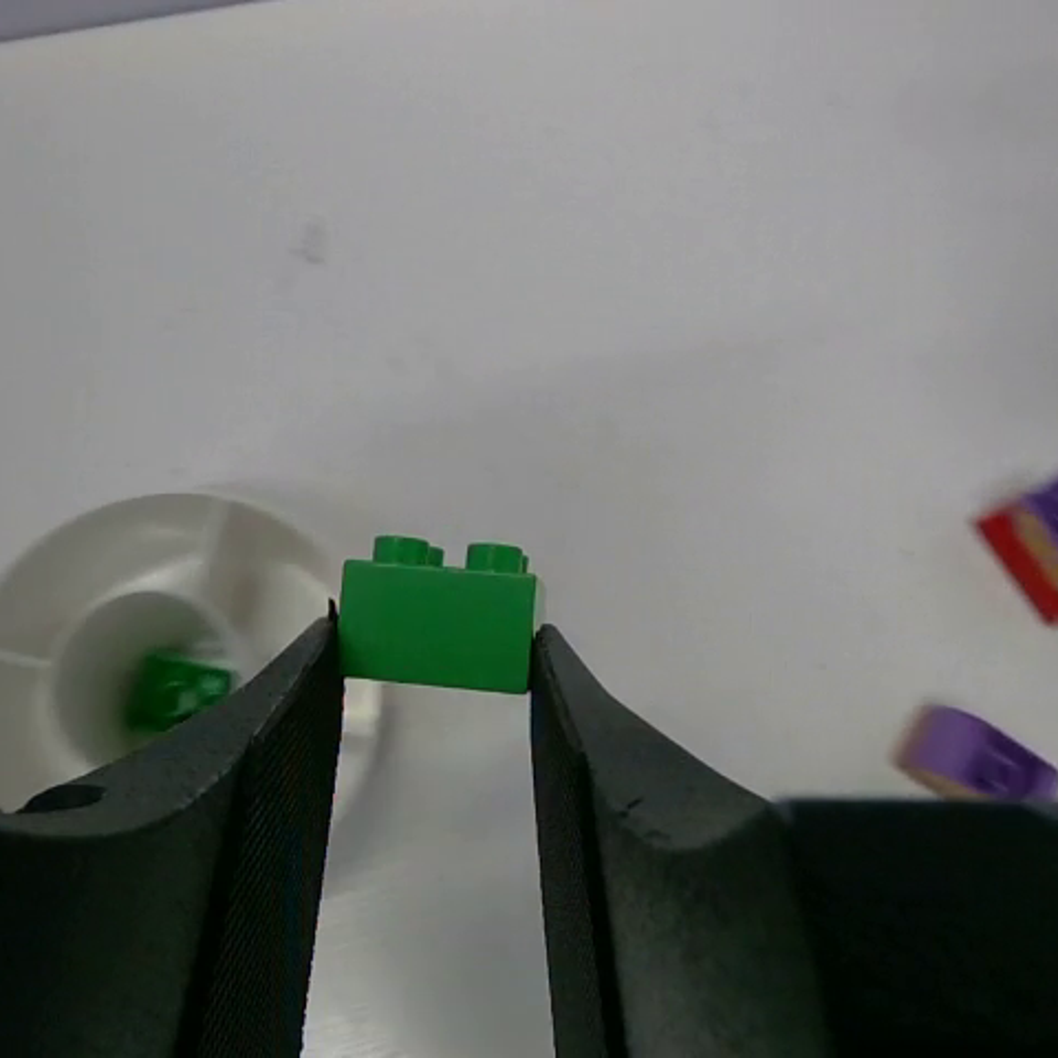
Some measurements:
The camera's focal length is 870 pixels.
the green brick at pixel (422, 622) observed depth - 13.8 cm
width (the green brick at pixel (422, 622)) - 1.9 cm
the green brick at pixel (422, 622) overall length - 3.1 cm
